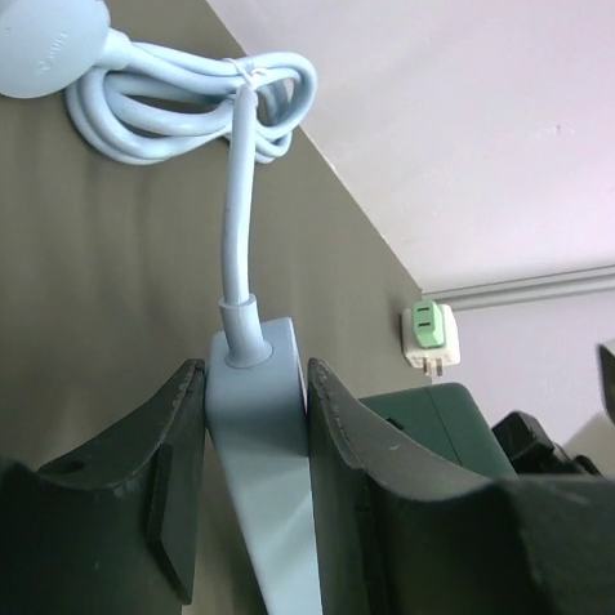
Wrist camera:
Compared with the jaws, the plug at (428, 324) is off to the right.
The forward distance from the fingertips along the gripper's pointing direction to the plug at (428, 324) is 0.25 m.
